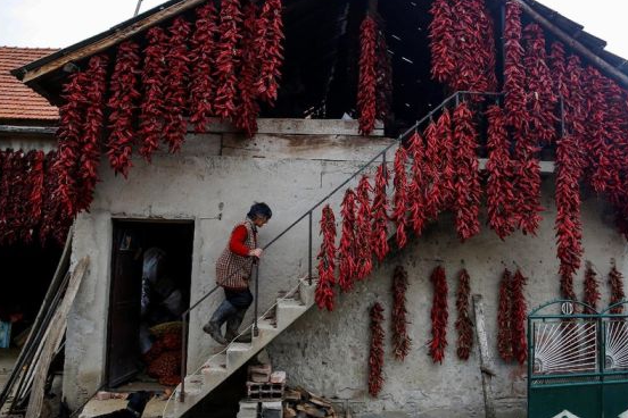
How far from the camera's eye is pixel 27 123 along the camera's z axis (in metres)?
10.4

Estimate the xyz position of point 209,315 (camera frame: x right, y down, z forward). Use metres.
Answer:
(-1.47, 1.51, 6.77)

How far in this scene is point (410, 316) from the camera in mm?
6985

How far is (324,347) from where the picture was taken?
6884mm

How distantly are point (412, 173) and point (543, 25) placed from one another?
3.02 m

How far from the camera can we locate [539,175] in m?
6.71

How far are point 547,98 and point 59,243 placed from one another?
881 cm

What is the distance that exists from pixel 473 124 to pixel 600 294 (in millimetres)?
3318

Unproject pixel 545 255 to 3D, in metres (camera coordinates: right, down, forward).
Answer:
(3.55, 0.71, 7.17)

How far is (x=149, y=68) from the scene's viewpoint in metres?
6.41

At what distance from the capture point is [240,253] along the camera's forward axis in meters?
6.09

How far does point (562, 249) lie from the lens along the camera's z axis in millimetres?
6445

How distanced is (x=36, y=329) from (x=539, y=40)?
866 cm

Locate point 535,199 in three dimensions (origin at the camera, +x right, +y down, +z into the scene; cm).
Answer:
(303, -13, 643)

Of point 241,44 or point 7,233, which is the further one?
point 7,233

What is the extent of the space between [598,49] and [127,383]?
8.52 meters

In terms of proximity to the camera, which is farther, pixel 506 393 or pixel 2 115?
pixel 2 115

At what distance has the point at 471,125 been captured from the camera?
6.53 meters

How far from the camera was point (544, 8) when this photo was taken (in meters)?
6.72

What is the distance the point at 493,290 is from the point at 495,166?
1.94 metres
